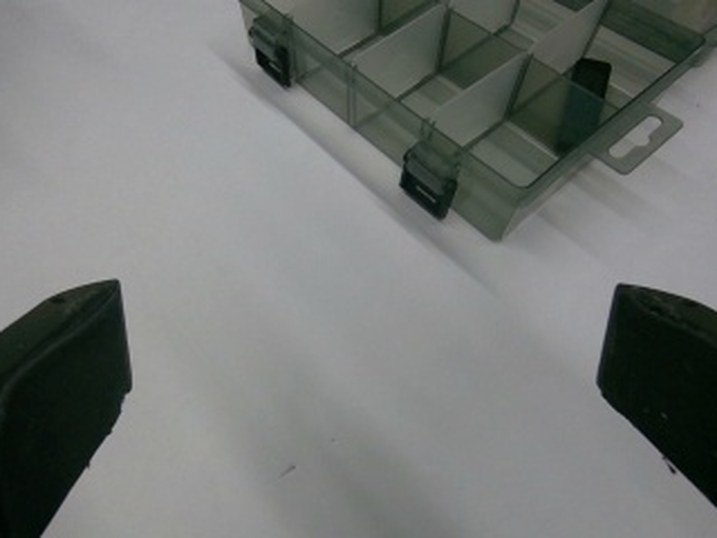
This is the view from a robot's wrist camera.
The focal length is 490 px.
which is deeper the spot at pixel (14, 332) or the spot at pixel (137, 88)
spot at pixel (137, 88)
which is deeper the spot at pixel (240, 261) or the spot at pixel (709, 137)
spot at pixel (709, 137)
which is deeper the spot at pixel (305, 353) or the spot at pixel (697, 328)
spot at pixel (305, 353)
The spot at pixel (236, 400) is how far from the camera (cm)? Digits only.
18.9
